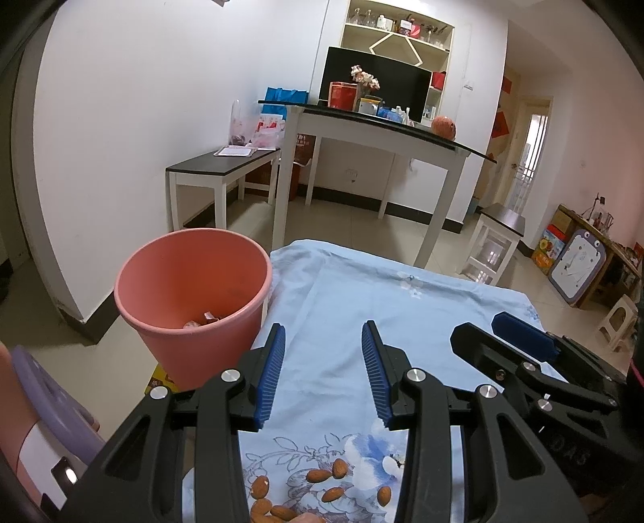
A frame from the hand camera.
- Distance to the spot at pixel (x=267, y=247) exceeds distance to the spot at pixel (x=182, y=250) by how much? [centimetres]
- Approximately 97 cm
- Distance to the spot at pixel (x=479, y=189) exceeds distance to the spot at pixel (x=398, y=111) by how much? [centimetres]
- Approximately 170 cm
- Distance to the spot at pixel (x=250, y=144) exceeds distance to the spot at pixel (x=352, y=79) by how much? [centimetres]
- Approximately 24 cm
